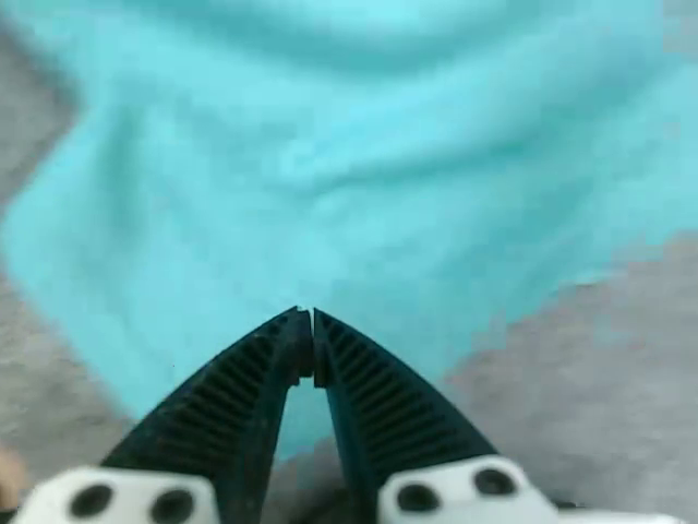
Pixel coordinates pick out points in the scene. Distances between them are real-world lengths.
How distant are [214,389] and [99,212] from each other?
0.242 feet

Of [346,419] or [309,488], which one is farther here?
[309,488]

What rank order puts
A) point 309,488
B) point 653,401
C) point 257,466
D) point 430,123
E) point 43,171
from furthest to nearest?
point 653,401 → point 309,488 → point 430,123 → point 43,171 → point 257,466

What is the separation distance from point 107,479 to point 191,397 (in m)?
0.02

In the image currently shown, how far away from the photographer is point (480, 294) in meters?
0.19

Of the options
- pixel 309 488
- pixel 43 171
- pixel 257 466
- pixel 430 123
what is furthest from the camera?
pixel 309 488

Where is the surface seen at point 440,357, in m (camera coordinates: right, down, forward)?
(0.038, 0.040, 0.193)

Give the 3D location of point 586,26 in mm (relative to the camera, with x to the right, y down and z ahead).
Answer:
(81, -76, 164)

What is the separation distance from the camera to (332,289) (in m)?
0.17

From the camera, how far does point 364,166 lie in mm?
161

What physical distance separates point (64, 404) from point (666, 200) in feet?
0.75

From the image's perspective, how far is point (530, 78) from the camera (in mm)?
166

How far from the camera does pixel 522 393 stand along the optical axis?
0.687 ft

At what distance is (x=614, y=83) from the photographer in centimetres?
17.4

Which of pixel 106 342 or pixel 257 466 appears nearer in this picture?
pixel 257 466

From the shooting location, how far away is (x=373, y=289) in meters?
0.18

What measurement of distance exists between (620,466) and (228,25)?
0.26 metres

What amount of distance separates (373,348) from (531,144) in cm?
10.4

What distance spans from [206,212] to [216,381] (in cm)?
6.6

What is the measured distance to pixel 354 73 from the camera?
0.15 m

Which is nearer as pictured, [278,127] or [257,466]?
[257,466]

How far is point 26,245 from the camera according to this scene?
14.0cm

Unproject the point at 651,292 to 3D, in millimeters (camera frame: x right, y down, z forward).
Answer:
(130, 15, 210)
